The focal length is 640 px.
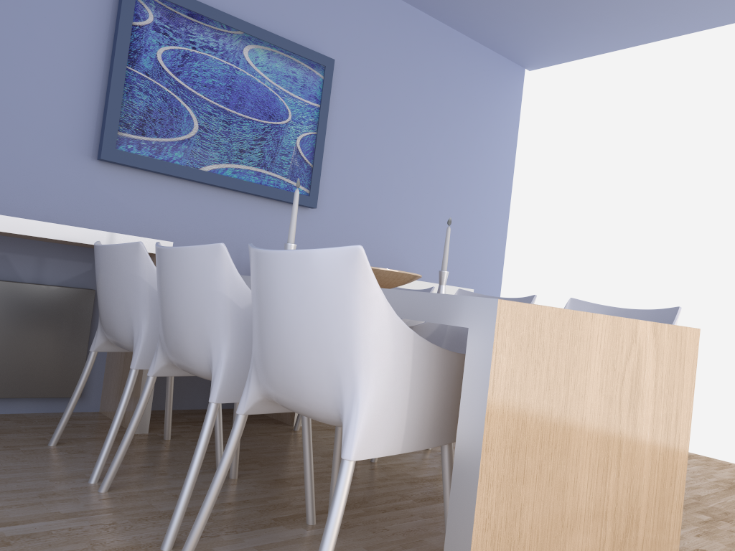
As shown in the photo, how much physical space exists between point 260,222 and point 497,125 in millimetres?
2270

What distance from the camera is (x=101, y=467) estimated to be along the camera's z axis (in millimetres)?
2054

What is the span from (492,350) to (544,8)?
3514mm

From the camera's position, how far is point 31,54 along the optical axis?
2815 millimetres

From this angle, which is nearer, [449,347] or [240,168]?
[449,347]

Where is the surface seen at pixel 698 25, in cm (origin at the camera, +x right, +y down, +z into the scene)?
(213, -161, 410)

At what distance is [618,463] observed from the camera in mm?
1650

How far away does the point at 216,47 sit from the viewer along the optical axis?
331 cm

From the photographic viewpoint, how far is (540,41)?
4604mm

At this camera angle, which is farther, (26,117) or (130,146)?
(130,146)

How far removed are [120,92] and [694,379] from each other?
268 cm

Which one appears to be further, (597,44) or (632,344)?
(597,44)

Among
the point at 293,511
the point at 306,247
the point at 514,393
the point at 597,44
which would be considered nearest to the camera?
the point at 514,393

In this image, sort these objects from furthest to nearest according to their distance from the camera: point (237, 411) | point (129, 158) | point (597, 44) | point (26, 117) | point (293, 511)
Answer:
point (597, 44), point (129, 158), point (26, 117), point (293, 511), point (237, 411)

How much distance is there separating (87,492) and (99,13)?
7.23 ft

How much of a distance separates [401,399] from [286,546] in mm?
666

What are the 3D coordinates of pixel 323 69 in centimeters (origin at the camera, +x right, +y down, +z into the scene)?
(-26, -122, 376)

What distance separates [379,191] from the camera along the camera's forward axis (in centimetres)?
418

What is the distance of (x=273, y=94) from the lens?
355 centimetres

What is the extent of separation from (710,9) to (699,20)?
0.47ft

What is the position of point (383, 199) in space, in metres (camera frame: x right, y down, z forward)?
(0.11, -0.51, 4.21)

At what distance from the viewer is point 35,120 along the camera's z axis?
9.30 feet

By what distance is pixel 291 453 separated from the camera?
2.71 metres
